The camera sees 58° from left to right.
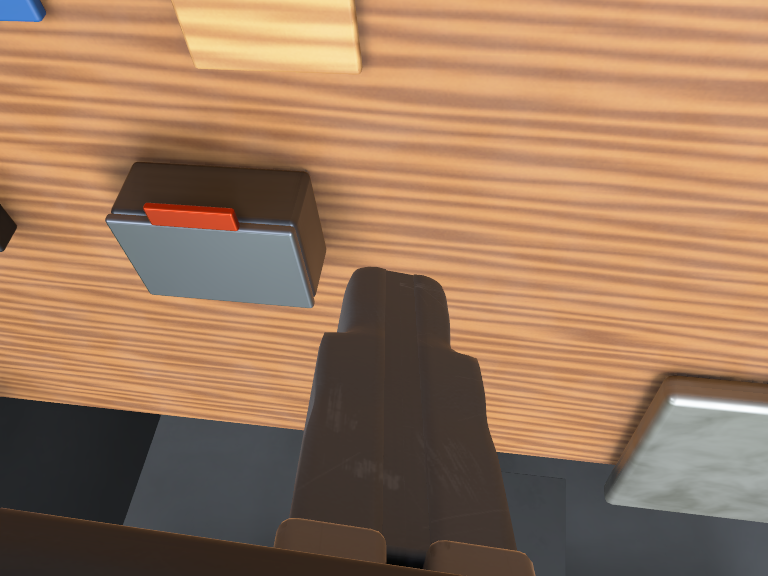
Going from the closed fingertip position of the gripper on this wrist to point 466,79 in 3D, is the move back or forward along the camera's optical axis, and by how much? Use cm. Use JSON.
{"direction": "forward", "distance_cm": 24.2}

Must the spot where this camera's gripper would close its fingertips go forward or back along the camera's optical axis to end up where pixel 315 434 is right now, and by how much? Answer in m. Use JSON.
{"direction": "back", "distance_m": 0.059}

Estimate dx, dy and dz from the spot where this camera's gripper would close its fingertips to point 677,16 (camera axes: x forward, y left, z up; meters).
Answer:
(0.192, -0.145, 0.143)

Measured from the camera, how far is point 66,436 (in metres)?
2.982

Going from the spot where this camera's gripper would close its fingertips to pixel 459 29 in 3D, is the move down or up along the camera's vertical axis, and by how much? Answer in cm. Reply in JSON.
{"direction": "up", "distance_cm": 14.5}

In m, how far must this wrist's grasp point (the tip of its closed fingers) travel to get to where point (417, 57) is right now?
0.272

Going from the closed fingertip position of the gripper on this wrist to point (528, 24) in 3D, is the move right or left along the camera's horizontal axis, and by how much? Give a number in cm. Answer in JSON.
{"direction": "right", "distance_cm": 7.4}

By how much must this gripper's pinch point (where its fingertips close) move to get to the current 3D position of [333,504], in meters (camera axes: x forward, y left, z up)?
(-0.070, 0.007, -0.017)

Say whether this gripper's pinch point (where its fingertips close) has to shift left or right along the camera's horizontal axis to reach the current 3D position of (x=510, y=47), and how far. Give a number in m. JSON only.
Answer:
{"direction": "right", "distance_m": 0.067}

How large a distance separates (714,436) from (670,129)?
14.66 inches

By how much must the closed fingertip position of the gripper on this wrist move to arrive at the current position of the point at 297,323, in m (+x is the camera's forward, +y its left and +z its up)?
(0.501, 0.082, -0.025)

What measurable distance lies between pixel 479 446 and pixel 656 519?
2139mm

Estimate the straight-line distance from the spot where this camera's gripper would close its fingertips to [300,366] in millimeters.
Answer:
587

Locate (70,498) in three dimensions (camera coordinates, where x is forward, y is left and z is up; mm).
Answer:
(2826, 1270, -852)

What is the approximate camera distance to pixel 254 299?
1.698 ft

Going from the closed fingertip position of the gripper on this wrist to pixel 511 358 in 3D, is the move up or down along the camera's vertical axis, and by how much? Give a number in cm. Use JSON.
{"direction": "down", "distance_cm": 5.7}

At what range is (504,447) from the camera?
829 millimetres

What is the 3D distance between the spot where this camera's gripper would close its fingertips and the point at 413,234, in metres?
0.369

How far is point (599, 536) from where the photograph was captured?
1977 mm

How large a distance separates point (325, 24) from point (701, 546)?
79.26 inches
